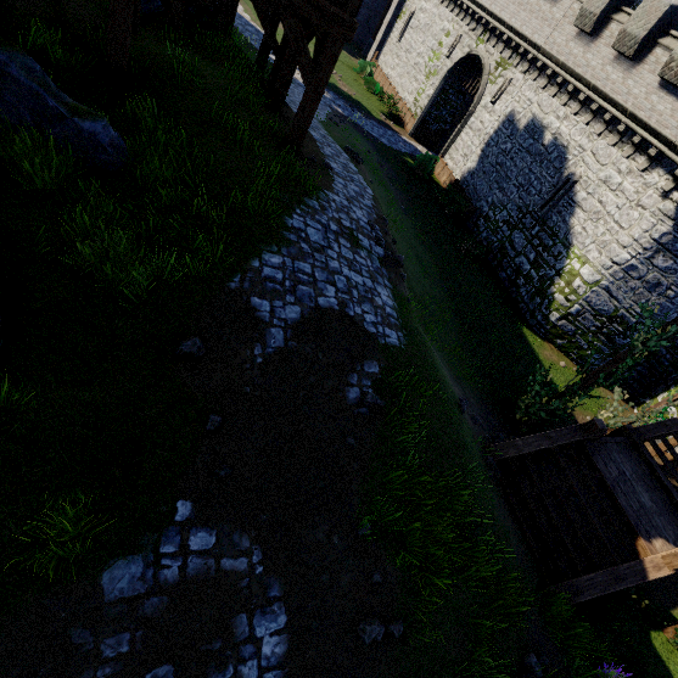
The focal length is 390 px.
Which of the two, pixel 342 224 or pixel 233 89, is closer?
pixel 342 224

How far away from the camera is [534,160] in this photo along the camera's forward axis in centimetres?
1995

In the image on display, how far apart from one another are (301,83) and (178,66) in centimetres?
1833

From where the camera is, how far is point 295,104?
60.2ft

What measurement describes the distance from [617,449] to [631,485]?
1.06 m

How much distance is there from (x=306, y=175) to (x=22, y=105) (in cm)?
525

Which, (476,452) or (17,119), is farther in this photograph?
(476,452)

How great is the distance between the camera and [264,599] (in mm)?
4872

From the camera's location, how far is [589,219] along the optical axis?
16.9 metres

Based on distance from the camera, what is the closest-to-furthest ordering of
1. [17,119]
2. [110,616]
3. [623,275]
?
1. [110,616]
2. [17,119]
3. [623,275]

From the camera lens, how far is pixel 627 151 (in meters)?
15.8

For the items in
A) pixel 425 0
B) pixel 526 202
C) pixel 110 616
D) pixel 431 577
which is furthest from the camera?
pixel 425 0

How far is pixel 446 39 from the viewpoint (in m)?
28.1

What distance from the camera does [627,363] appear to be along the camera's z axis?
32.0 feet

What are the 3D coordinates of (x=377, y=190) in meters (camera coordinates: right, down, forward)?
(1.68, -6.06, 16.15)

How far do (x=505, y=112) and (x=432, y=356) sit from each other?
20.2 meters

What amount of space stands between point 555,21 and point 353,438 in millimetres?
24444

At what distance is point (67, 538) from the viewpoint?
4.10 meters

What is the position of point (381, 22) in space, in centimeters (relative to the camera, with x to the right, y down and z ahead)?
(434, -3062, 3873)

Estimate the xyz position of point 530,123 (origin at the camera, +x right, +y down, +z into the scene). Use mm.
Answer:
(10251, -11404, 20573)

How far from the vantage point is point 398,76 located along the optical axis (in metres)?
33.1

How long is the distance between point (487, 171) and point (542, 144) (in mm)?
3451

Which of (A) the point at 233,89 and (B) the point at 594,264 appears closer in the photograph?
(A) the point at 233,89
